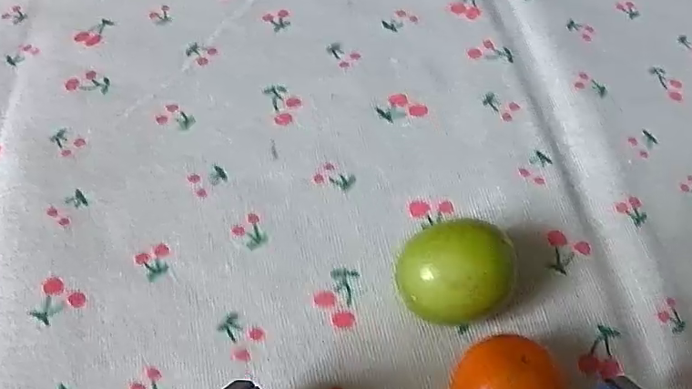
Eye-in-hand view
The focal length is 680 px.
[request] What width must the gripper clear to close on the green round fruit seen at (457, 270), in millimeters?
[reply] about 31 millimeters
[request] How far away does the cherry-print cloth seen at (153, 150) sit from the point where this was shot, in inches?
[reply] about 8.3 inches
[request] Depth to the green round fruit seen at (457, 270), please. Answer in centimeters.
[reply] about 17.4 centimeters
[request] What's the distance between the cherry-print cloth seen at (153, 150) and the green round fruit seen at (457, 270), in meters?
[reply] about 0.111 meters
